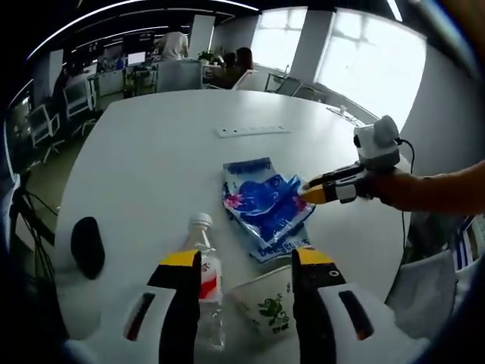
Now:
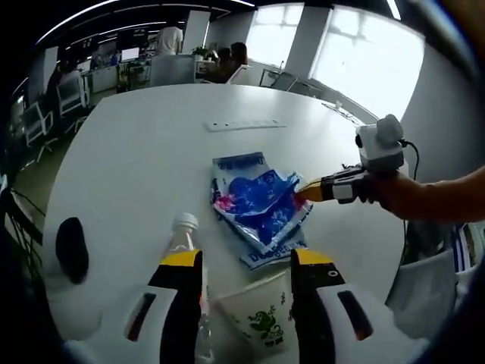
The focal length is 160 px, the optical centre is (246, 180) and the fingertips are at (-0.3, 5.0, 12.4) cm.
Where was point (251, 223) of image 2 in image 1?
[255, 221]
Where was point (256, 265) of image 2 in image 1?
[264, 259]
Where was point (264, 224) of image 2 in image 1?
[266, 222]
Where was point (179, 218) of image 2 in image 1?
[195, 217]
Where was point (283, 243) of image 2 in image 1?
[286, 240]
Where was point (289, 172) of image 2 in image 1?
[292, 175]
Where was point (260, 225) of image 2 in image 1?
[262, 223]
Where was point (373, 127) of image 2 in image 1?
[371, 127]
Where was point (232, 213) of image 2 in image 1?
[238, 210]
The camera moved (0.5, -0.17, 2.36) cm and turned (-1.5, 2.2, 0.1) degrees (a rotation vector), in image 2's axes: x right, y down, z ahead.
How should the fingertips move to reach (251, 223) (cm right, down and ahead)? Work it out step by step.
Match in image 1: (255, 221)
Lens distortion: small
Corrected for the turn = (255, 221) rotated by (1.5, -2.2, -0.1) degrees = (249, 216)
Disparity in y = 216 − 223 = -7 px, too small to triangulate
Depth by eye ≈ 20.5 cm
Right of the camera = (x − centre x) × depth / focal length = (251 − 246) × 20.5 / 160 = 0.6 cm
Down from the camera = (y − centre y) × depth / focal length = (223 − 180) × 20.5 / 160 = 5.5 cm
Offset = (right, down, depth) − fingertips = (0.6, 5.5, 20.5) − (-0.3, 5.0, 12.4) = (0.9, 0.5, 8.1) cm
Is that point where the fingertips would close? no
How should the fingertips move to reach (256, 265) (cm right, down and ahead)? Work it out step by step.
Match in image 1: (264, 259)
Lens distortion: too large to triangulate
Depth by eye ≈ 17.0 cm
Right of the camera ≈ 1.2 cm
Down from the camera ≈ 9.9 cm
Offset = (right, down, depth) − fingertips = (1.2, 9.9, 17.0) − (-0.3, 5.0, 12.4) = (1.5, 4.9, 4.6) cm
Is that point where the fingertips would close? no
